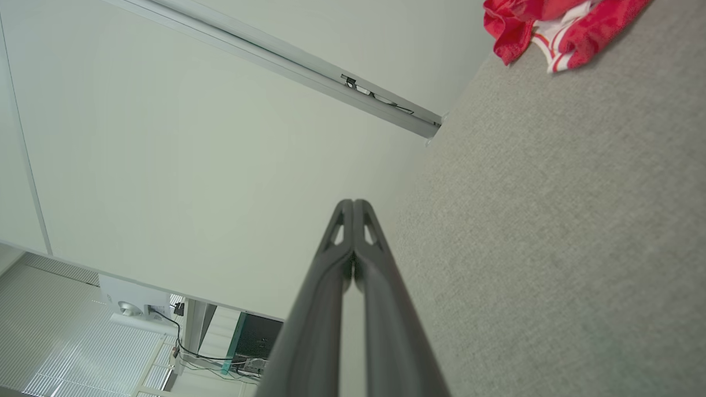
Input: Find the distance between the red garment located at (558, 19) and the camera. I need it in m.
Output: 0.21 meters
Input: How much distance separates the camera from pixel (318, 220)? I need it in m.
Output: 0.87 meters
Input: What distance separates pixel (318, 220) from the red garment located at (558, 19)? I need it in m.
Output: 0.74 meters
